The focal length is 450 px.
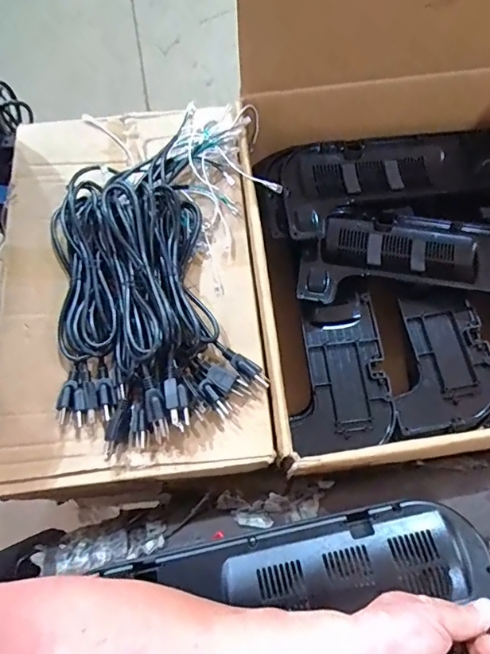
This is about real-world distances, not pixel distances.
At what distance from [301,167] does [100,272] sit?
360 mm

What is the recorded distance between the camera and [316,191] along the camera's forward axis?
717 mm

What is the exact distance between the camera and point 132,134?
685 millimetres

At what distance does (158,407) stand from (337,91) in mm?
549

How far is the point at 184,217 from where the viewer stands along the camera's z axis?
24.57 inches

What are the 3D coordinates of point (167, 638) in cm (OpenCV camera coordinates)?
(-5.6, 22.6, 32.9)

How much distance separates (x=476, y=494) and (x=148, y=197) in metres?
0.541

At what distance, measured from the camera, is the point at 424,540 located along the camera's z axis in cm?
47.5

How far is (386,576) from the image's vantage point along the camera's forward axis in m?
0.468

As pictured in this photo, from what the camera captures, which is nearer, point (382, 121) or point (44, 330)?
point (44, 330)

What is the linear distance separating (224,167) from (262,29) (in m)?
0.173

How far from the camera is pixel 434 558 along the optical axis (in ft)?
1.539

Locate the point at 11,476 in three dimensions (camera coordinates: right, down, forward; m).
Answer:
(-0.266, 0.171, 0.517)

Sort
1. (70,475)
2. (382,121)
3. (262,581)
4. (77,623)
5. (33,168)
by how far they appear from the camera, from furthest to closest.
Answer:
(382,121)
(33,168)
(70,475)
(262,581)
(77,623)

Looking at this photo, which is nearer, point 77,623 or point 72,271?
point 77,623

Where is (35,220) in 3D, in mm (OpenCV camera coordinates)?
(-296, -150, 641)

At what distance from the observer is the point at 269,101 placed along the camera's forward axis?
67.6 cm

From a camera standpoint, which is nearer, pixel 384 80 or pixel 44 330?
pixel 44 330

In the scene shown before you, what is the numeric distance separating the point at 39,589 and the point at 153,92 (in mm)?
1980

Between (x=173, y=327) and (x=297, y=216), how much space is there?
0.970 ft

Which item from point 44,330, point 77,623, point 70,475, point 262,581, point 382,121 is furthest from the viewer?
point 382,121

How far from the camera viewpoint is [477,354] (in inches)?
27.33

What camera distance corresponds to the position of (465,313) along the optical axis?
0.722 m
